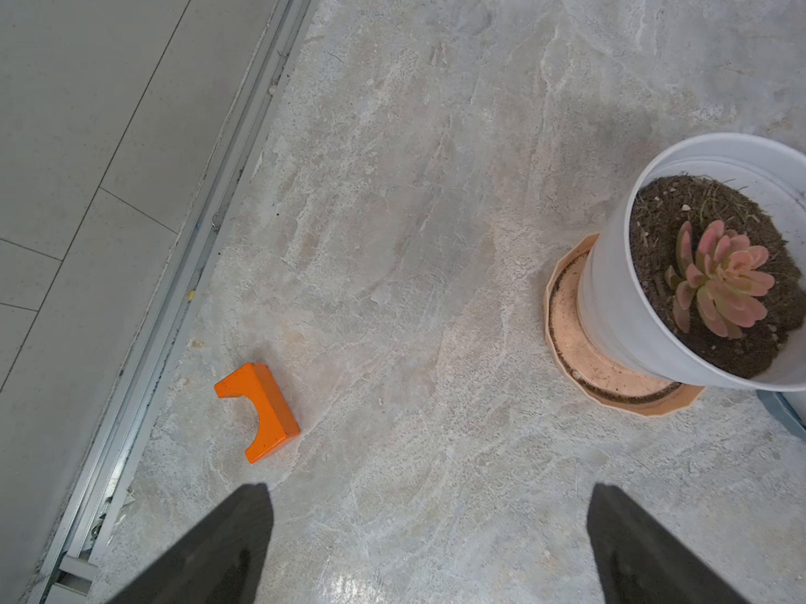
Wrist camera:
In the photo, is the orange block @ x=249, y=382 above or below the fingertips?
Above

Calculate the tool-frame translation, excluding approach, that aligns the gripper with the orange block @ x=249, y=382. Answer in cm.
Left 12.7 cm, then down 8.8 cm

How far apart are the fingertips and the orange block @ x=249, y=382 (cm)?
21.3 cm

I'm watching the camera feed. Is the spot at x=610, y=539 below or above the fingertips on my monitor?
Below

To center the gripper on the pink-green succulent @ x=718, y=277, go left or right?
Right

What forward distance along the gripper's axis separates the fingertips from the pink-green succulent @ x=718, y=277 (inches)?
4.9 in

